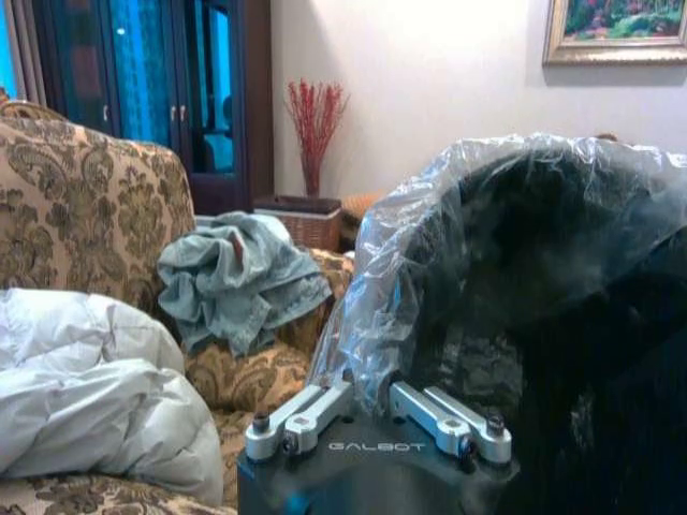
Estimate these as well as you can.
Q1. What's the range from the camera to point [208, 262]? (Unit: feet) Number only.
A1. 3.5

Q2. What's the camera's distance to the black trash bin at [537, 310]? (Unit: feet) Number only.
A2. 0.9

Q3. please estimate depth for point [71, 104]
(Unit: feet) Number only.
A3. 8.2

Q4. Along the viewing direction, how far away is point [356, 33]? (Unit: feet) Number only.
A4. 7.8

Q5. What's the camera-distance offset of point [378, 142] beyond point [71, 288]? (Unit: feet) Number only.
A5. 5.1

